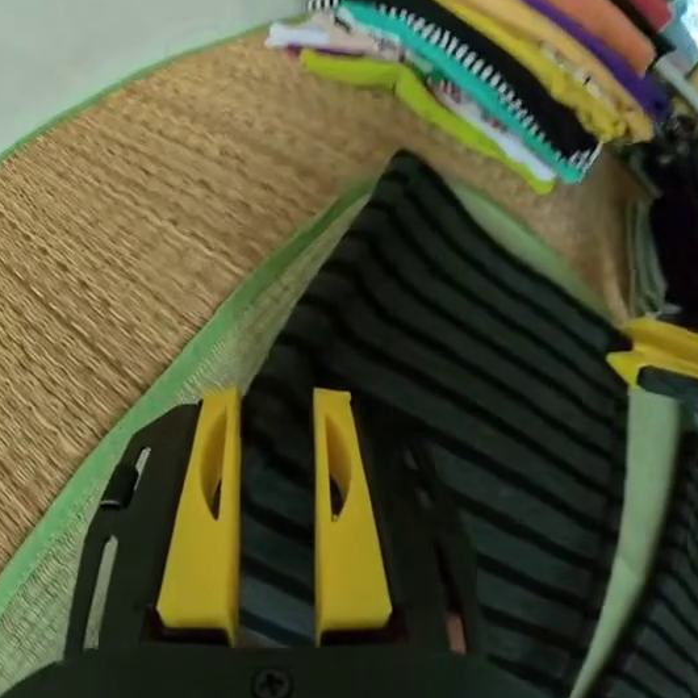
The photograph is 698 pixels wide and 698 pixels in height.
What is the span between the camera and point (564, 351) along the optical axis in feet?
0.656

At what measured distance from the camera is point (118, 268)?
0.141 metres

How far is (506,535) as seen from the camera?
14.2 centimetres

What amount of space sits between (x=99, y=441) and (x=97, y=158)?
0.537 ft

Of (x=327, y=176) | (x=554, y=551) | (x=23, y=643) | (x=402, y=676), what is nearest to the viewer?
(x=402, y=676)

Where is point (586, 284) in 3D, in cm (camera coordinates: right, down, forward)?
(17.3, -5.1, 24.3)

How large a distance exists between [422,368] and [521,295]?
9.1 cm

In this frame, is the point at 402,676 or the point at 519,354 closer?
the point at 402,676

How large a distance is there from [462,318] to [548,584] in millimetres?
134

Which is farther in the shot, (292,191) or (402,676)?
(292,191)

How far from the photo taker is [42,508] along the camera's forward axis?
0.092 m

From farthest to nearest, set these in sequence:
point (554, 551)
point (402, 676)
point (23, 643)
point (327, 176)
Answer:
point (327, 176)
point (554, 551)
point (23, 643)
point (402, 676)

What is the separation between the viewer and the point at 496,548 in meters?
0.138

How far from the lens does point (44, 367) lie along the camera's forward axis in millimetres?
113

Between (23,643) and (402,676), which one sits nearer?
(402,676)

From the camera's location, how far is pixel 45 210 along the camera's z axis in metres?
0.142

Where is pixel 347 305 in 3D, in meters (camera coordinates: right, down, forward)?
(0.000, -0.019, 0.161)

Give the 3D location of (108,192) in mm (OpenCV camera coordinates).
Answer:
(-119, -87, 157)

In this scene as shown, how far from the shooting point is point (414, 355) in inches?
6.45

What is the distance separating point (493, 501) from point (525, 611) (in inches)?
2.17

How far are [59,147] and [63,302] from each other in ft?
0.399

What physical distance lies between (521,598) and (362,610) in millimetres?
122

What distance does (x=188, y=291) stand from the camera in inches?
5.79
